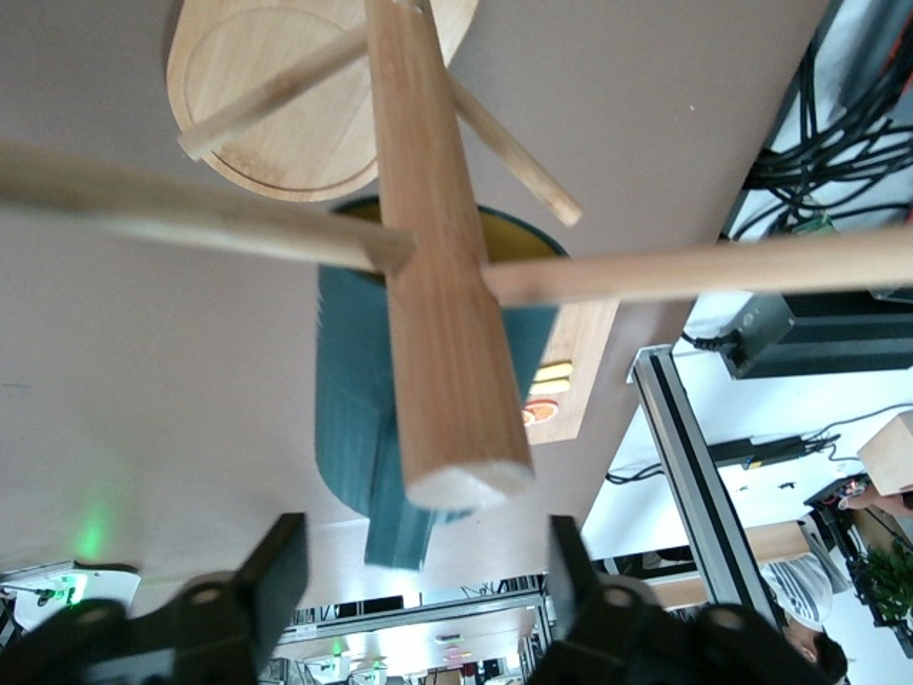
* **horizontal and vertical gripper correction for the bamboo cutting board near (308, 153):** Left by 88 mm; up by 171 mm.
* **gripper advance to level with the bamboo cutting board near (308, 153):** 208 mm.
